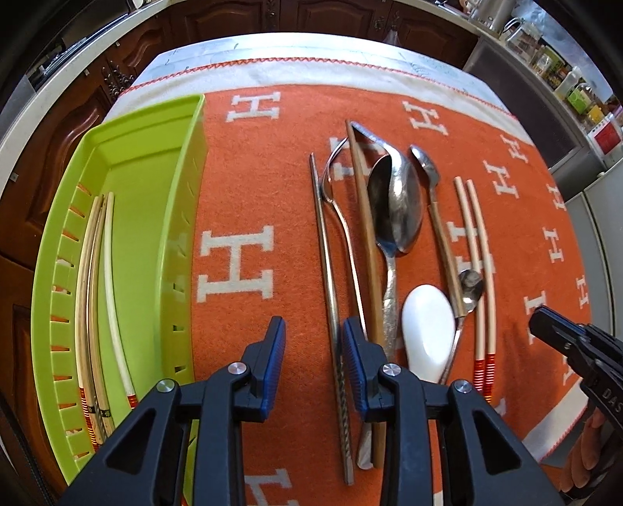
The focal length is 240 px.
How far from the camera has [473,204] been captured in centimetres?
16.7

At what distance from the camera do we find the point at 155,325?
0.079m

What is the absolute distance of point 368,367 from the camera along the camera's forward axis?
8.0 cm

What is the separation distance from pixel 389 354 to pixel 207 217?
140mm

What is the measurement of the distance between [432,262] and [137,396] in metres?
0.216

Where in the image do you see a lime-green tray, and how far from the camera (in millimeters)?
[129, 156], 145 millimeters

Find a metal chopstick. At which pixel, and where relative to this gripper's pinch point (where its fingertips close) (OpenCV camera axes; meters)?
(324, 253), offset (0.009, -0.041, 0.011)

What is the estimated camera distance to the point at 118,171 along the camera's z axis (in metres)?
0.146

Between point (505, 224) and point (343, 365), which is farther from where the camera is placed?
point (505, 224)

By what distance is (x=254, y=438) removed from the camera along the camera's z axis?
0.355ft

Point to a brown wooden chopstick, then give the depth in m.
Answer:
[365,234], 0.136 m

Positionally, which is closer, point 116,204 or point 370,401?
point 370,401

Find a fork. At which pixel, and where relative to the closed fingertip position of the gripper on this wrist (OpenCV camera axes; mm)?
(342, 218), offset (21, -64, 18)

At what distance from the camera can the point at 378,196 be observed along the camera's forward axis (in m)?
0.139

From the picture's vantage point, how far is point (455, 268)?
14.3 centimetres

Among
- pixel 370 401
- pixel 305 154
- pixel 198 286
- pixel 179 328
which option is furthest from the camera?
pixel 305 154

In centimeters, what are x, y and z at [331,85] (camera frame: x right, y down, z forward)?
(2.3, -18.8, 19.9)

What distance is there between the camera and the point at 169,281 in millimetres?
96

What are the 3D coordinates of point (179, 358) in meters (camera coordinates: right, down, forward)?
(-0.064, 0.046, 0.099)

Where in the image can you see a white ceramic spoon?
(426, 327)

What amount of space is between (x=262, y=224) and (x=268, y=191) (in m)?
0.025

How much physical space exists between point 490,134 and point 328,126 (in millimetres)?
239
